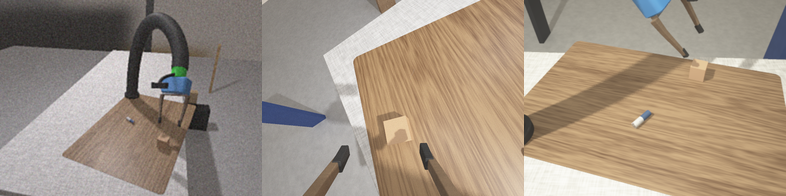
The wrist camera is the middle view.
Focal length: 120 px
If I'm looking through this camera, how far away is the block at pixel <397, 130>?
(A) 189 millimeters (B) 73 millimeters (C) 45 millimeters (D) 117 millimeters
(A)
How far is point <335, 191> from where the picture was taken?
(A) 615 millimeters (B) 1075 millimeters
(B)
How much distance separates the camera from point <389, 161>?
(A) 215 millimeters (B) 408 millimeters (C) 113 millimeters
(A)
Is the camera more than 120 millimeters away from point <389, 157>?
(A) Yes (B) No
(A)
